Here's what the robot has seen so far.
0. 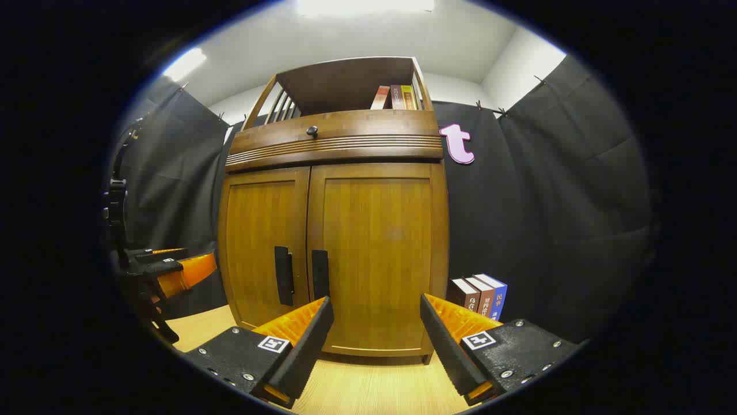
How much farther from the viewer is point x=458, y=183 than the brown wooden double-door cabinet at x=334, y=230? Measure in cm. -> 50
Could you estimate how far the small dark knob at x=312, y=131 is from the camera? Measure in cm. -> 37
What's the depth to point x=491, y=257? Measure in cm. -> 79
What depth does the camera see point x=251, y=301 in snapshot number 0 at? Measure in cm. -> 35
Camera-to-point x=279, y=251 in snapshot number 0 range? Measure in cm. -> 33
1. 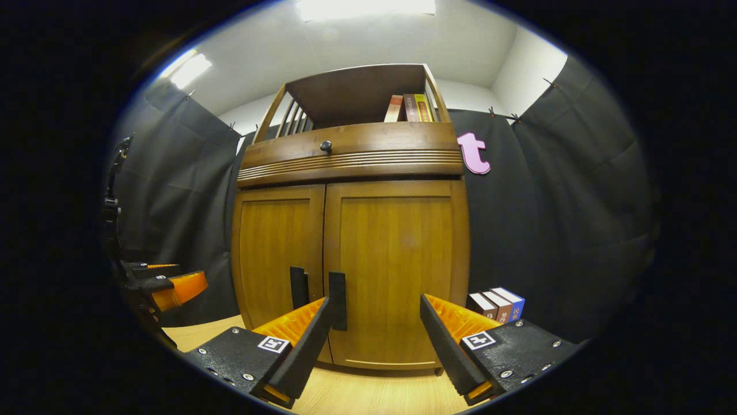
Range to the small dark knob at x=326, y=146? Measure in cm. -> 37
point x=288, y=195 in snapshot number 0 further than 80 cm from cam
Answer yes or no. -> no
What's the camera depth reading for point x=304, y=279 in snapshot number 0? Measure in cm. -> 36
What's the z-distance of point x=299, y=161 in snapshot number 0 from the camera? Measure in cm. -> 38
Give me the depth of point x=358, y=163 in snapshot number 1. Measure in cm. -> 37
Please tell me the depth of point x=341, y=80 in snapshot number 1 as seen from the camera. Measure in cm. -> 59
